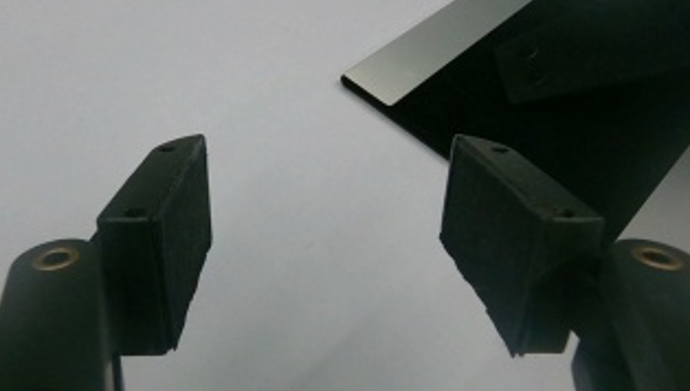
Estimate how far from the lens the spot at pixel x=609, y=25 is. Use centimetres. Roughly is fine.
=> 20 centimetres
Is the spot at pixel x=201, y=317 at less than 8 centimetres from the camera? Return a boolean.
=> false
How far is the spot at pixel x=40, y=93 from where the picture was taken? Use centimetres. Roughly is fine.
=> 20 centimetres
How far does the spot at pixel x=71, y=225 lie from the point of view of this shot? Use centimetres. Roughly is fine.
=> 17 centimetres
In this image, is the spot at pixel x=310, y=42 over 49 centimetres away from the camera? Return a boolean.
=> false
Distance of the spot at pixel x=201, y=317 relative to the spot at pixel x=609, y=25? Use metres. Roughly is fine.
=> 0.20 metres
